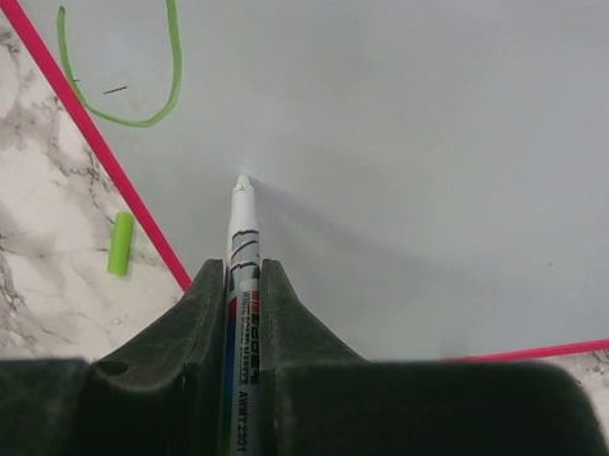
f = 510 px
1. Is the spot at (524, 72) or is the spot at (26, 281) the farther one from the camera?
the spot at (26, 281)
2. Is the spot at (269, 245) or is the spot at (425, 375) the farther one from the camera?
the spot at (269, 245)
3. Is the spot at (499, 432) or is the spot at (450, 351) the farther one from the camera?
the spot at (450, 351)
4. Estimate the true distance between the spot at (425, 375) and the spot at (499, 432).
6 millimeters
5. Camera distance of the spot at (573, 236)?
202 millimeters
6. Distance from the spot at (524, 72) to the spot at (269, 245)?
108 millimeters
